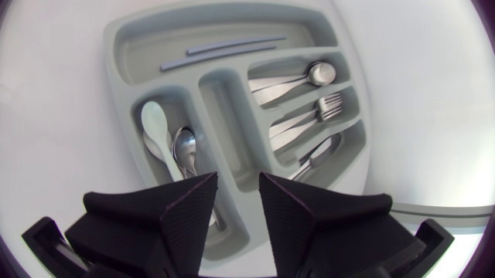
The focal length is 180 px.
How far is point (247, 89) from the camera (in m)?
0.168
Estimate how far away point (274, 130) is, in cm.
23.2
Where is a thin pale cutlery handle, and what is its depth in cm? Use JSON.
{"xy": [286, 137], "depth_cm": 24.0}
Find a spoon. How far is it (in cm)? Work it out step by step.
Location: (184, 140)
Edge pixels: (172, 152), (196, 151)
Size in pixels = sqrt((196 - 172)^2 + (152 - 151)^2) = 24 px
Actual size ≈ 2.3 cm
Distance from the camera = focal length * actual size / size in pixels = 180 * 2.3 / 24 = 17.2 cm
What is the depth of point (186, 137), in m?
0.165
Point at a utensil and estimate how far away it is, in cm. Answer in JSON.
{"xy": [320, 74], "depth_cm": 27.4}
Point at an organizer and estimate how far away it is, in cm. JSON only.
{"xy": [210, 80], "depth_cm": 17.5}
